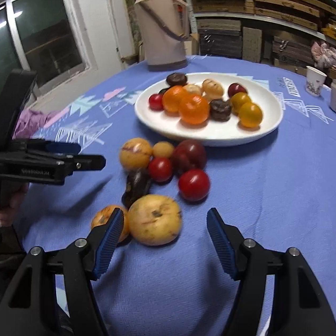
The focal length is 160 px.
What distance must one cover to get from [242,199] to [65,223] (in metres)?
0.210

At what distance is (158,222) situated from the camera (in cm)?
12.4

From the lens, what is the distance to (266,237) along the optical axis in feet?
0.414

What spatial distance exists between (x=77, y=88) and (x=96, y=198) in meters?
1.391

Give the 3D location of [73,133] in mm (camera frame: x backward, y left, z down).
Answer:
(-313, 209, -78)

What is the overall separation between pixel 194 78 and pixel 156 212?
0.334 meters

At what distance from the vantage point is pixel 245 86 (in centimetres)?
29.6

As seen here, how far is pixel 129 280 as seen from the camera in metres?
0.118

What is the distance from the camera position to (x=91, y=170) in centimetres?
17.0

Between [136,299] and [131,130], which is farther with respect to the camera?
[131,130]

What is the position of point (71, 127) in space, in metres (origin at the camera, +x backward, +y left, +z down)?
(-0.336, 0.234, -0.099)

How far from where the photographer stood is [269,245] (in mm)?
120

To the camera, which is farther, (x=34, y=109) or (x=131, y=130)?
(x=34, y=109)

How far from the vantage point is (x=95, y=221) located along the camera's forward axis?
0.430 ft

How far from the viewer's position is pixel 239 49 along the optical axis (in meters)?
1.035

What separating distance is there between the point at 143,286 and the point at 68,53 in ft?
5.581

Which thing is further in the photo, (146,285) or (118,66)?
(118,66)

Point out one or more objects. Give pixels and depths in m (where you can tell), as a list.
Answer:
- white plate (268, 128): 0.191 m
- beige thermos jug (164, 33): 0.409 m
- dark plum (189, 155): 0.169 m
- dark purple fruit (138, 185): 0.150 m
- yellow apple (155, 220): 0.124 m
- paper cup (314, 81)
